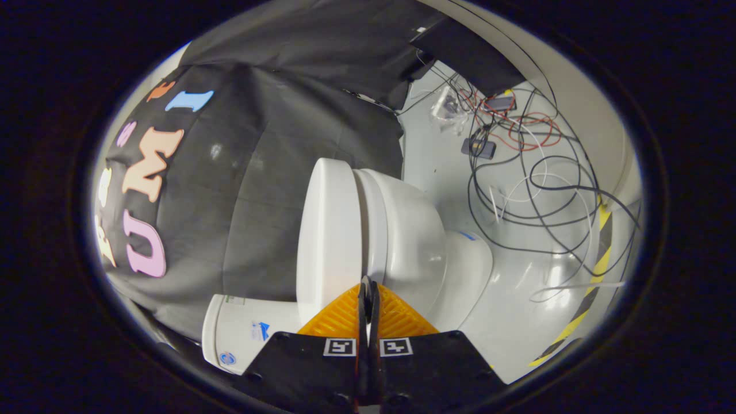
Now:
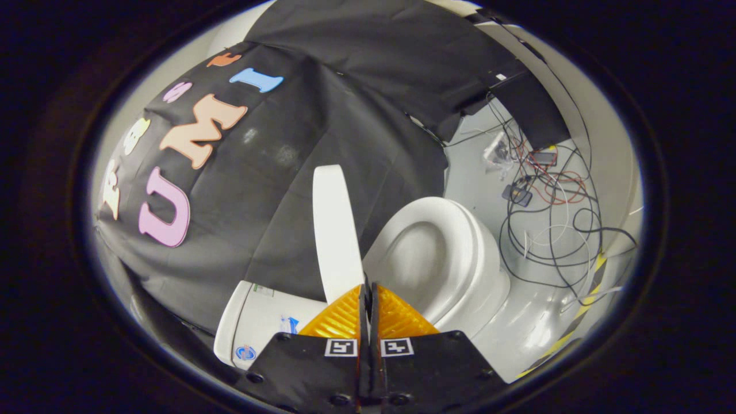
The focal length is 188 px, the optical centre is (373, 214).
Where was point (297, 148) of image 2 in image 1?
[238, 155]
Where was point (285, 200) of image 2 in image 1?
[237, 208]
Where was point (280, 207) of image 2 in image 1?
[234, 216]
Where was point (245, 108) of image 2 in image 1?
[181, 131]
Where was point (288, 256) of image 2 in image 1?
[254, 263]
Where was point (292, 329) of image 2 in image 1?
[265, 332]
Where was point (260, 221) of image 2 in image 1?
[220, 234]
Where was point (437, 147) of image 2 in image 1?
[389, 117]
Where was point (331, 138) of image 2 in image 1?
[270, 135]
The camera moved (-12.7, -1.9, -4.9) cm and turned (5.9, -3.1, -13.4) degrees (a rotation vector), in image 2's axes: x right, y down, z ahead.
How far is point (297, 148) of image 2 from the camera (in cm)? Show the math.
Match in image 1: (238, 155)
Lens distortion: too large to triangulate
Depth by eye ≈ 66.9 cm
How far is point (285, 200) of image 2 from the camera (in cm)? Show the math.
Match in image 1: (237, 208)
Lens distortion: too large to triangulate
Depth by eye ≈ 63.3 cm
